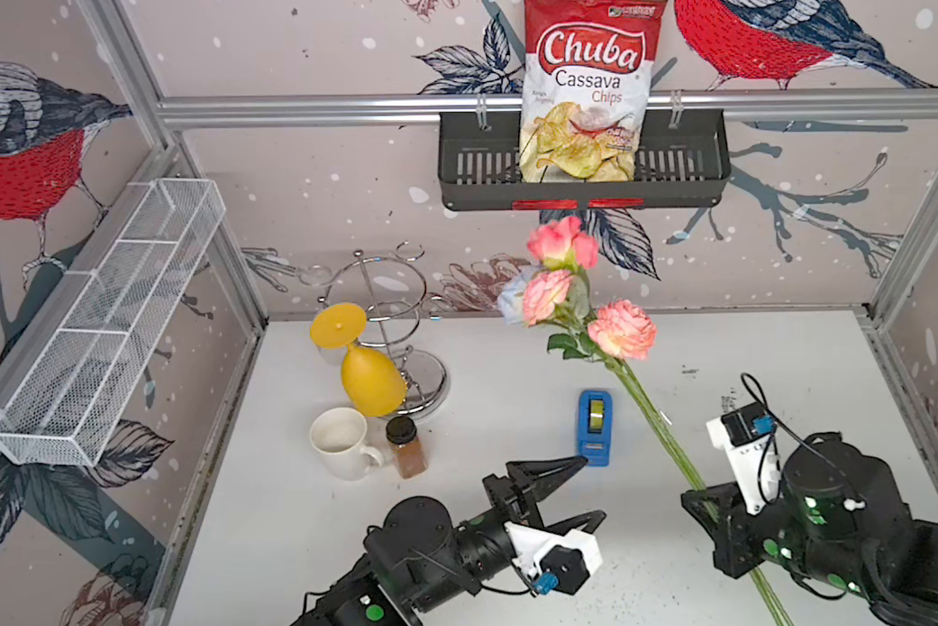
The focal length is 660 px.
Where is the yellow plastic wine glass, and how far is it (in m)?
(371, 382), 0.921 m
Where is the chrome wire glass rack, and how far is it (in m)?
(388, 283), 1.225 m
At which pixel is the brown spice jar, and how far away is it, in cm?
(401, 431), 94.8 cm
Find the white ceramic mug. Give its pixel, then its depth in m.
(339, 435), 0.991 m
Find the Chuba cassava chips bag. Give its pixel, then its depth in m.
(585, 96), 0.863 m
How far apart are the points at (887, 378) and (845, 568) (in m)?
0.766
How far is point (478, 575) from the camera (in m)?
0.605
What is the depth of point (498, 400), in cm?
108.9
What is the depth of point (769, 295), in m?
1.265
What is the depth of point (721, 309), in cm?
128.7
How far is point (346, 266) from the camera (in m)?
0.969
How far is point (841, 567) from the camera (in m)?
0.512
